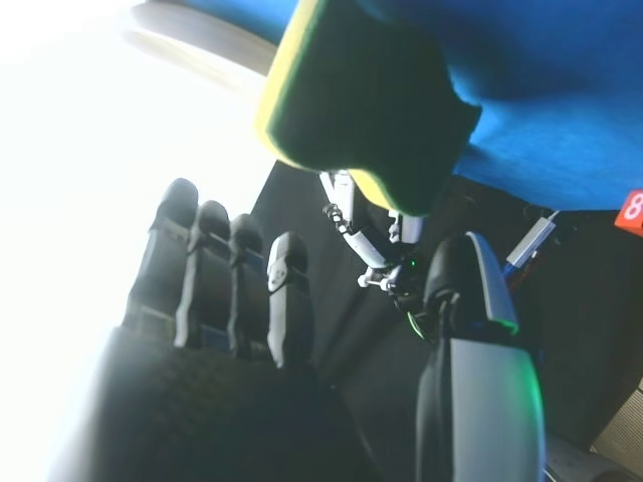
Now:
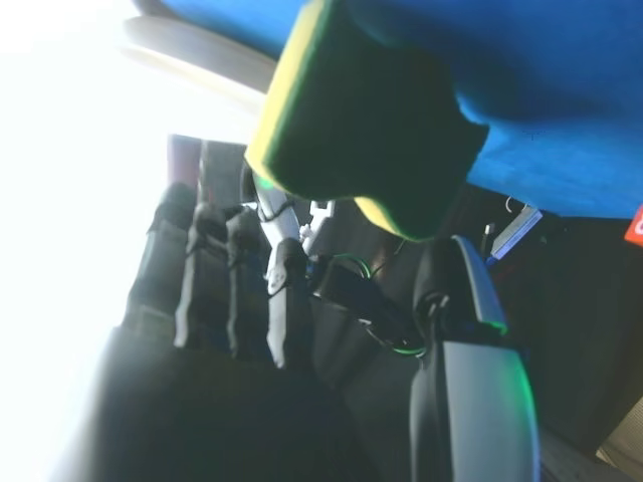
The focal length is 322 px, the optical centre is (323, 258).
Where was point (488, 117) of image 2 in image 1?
[482, 99]
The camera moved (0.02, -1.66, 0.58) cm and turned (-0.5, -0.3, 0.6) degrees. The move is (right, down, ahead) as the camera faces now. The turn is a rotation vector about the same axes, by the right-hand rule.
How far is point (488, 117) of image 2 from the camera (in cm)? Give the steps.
Match in image 1: (482, 99)
Lens distortion: small
Corrected for the turn = (482, 99) rotated by (0.5, 0.3, -0.6) degrees = (483, 93)
Shift in y = 93 - 117 = -24 px
Pixels from centre = 93 - 258 = -165 px
Depth = (focal length * move down - pixels from centre * move ahead) / shift = (322 * (-1.66) - (-165) * 0.58) / (-24) = (-534.52 - (-95.7)) / (-24) = -438.82 / (-24) = 18.3 cm
